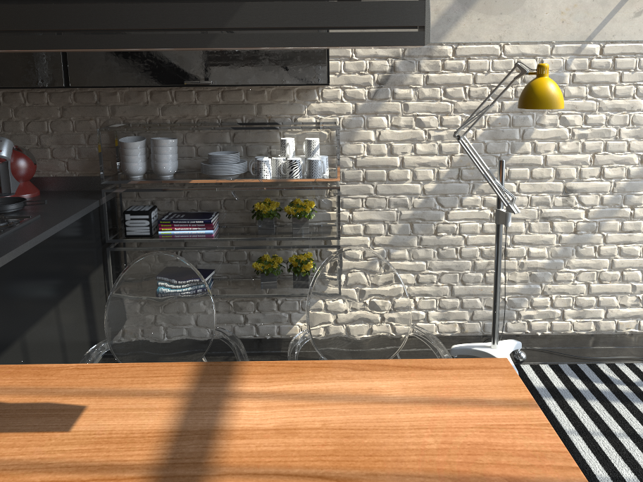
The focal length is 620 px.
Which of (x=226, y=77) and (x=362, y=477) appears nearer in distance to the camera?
(x=362, y=477)

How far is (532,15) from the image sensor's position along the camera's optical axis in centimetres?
332

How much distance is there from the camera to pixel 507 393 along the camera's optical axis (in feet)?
5.54

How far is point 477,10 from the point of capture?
3306 mm

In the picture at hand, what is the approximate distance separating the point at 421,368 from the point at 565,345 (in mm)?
2168

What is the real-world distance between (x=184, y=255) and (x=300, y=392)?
210 cm

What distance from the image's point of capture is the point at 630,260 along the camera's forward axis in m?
3.69

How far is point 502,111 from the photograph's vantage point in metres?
3.45

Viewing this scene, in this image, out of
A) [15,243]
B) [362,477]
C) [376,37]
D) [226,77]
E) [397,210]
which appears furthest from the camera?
[397,210]

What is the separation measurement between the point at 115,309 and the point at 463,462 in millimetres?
1291

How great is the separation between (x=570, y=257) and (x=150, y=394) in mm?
2779

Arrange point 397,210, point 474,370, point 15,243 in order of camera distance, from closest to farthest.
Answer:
point 474,370
point 15,243
point 397,210

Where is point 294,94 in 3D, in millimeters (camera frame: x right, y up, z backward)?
(-149, 817, -3426)

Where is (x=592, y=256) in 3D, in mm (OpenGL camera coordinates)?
(1599, -90, -3683)

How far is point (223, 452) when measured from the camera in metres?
1.45

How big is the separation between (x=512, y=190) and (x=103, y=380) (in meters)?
2.57

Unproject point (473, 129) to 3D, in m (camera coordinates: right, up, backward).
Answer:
(0.86, 0.63, -3.48)

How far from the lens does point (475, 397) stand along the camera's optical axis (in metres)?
1.67

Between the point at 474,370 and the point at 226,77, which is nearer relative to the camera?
the point at 474,370

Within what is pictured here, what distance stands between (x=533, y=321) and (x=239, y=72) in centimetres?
228

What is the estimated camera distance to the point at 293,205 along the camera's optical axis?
341cm

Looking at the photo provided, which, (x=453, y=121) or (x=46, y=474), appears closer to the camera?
(x=46, y=474)

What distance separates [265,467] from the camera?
140 centimetres
